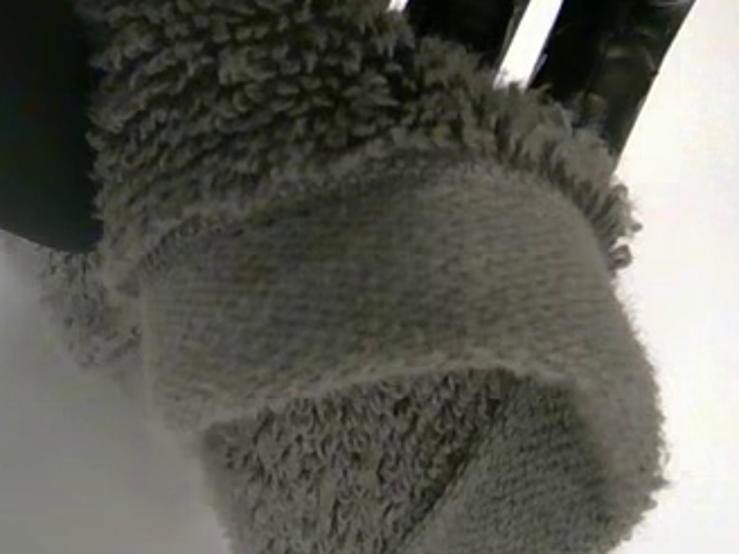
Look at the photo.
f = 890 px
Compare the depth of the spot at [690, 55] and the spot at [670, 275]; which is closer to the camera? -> The spot at [670, 275] is closer.
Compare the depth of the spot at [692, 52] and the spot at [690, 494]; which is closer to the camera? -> The spot at [690, 494] is closer.
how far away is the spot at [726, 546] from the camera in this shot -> It's about 38.5 centimetres away.
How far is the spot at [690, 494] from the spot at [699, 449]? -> Around 2.2 centimetres, point to point.
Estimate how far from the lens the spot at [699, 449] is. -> 39.7 centimetres, roughly.
